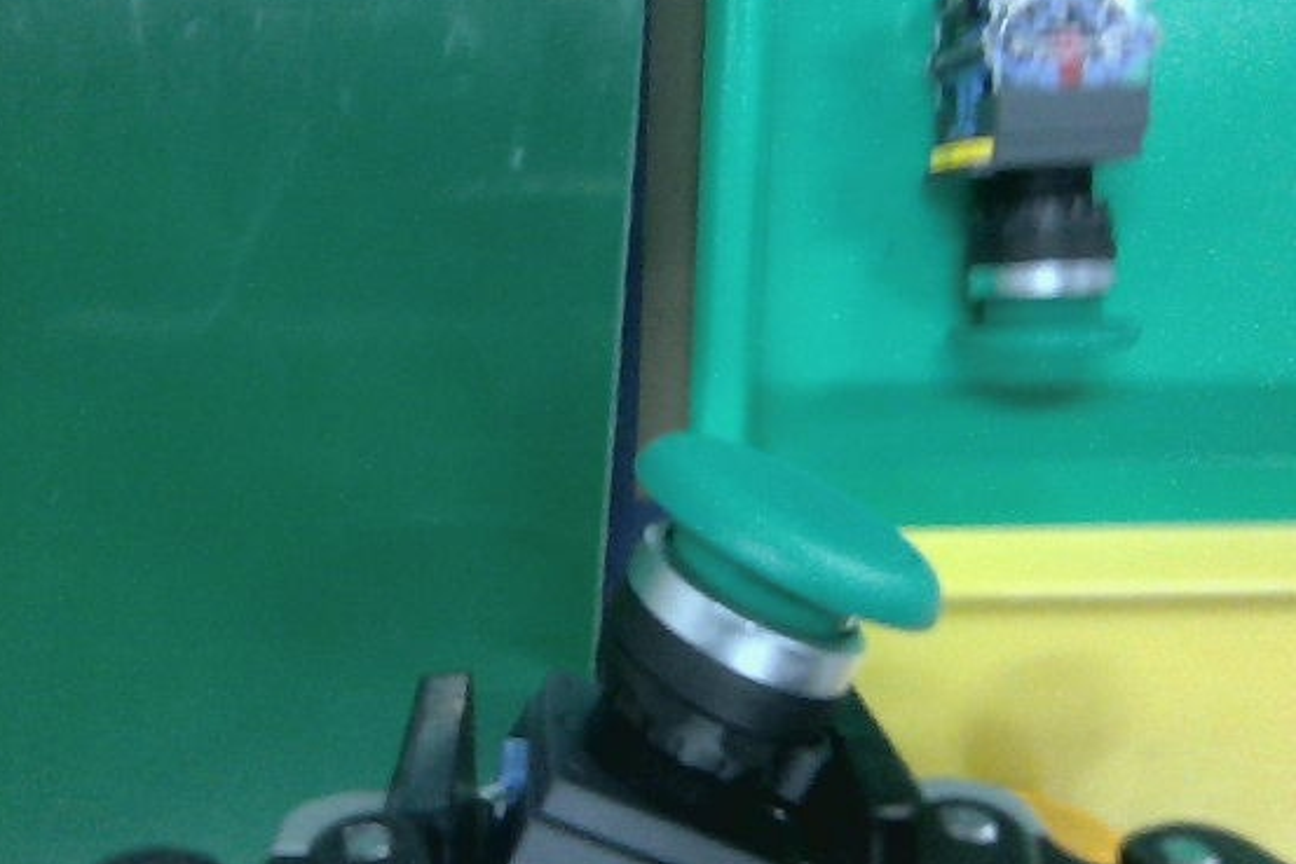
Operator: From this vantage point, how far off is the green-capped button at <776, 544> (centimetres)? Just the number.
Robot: 12.9
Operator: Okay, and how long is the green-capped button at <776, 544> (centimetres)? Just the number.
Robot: 4.0
